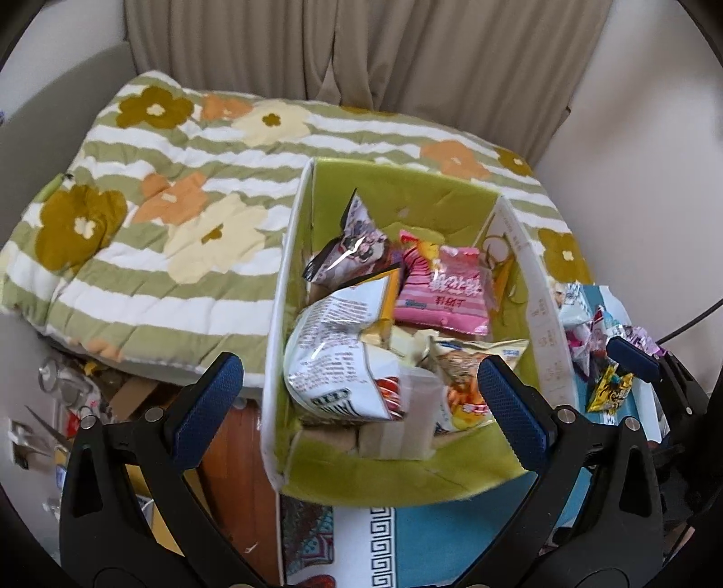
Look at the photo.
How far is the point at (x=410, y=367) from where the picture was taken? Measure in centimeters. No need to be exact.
Its depth is about 25 cm.
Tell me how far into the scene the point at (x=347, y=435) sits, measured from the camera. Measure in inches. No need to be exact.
Around 9 in.
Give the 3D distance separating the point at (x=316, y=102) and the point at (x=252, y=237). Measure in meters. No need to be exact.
My estimate is 0.77 m.
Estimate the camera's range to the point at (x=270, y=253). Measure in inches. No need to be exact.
23 in, roughly.
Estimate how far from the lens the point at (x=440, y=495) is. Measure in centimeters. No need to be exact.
14 cm or so.
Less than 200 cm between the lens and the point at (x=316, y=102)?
Yes.
